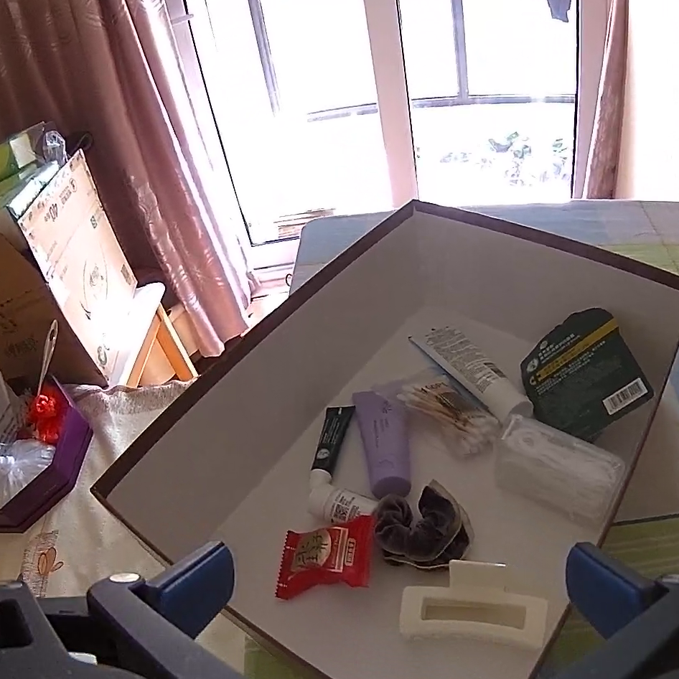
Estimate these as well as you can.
Query: Which would survive longer if the image were gradually cropped from the right: the lilac tube at pixel (381, 418) or the dark green card pack at pixel (584, 380)?
Result: the lilac tube
Query: To place a cup beside the dark green card pack at pixel (584, 380) on the side away from the lilac tube at pixel (381, 418), should it go right or left of the dark green card pack at pixel (584, 380) in the image?
Result: right
